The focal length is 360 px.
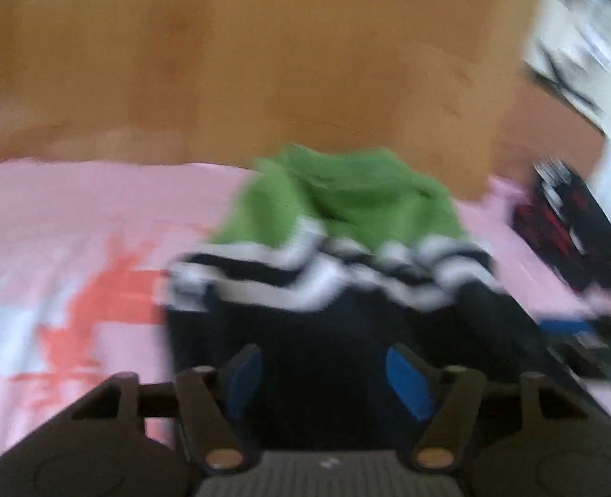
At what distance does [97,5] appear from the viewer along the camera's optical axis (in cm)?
29.8

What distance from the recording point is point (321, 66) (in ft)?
1.348

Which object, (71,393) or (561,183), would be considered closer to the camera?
(71,393)

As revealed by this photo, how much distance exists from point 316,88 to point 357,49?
7.5 cm

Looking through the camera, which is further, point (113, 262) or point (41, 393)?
point (113, 262)

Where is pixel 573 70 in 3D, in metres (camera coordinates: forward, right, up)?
(0.454, 0.473, 0.337)

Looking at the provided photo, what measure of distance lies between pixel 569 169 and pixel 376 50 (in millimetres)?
377

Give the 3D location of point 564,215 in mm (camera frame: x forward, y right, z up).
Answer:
(446, 397, 58)

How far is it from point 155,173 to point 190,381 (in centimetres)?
36.6

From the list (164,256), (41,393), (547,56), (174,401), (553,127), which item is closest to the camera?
(174,401)

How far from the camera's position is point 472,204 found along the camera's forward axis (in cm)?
54.4

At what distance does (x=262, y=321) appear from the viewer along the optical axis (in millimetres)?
224

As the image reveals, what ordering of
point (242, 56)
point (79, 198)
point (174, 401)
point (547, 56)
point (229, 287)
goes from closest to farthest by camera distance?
point (174, 401), point (229, 287), point (79, 198), point (242, 56), point (547, 56)

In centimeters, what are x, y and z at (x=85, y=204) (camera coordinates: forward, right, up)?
(31.5, -22.6, 4.7)

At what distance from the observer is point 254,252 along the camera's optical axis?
28.6 centimetres

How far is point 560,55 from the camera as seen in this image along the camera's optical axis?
437 mm

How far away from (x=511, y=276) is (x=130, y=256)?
0.410m

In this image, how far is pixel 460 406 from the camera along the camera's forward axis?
0.073 m

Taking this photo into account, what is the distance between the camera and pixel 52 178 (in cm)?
34.5

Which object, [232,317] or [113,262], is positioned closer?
[232,317]

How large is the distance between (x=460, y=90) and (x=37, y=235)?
551 mm

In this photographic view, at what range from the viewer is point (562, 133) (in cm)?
51.9

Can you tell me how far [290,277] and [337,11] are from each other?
0.332 meters
